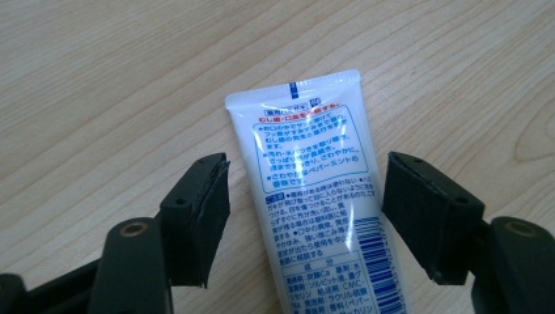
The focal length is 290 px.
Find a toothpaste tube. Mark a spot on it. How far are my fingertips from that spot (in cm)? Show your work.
Where the fingertips would meet: pixel (301, 176), depth ≈ 11.4 cm
Toothpaste tube: pixel (299, 119), depth ≈ 12.1 cm
Ahead = object depth - fingertip depth = 12.1 - 11.4 = 0.7 cm
Right of the fingertips ≈ -0.1 cm
Down from the fingertips ≈ -2.3 cm
Distance = √(ahead² + right² + down²) = √(0.7² + (-0.1)² + (-2.3)²) = 2.4 cm
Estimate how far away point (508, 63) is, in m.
0.138
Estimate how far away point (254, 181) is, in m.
0.110
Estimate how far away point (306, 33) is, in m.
0.142
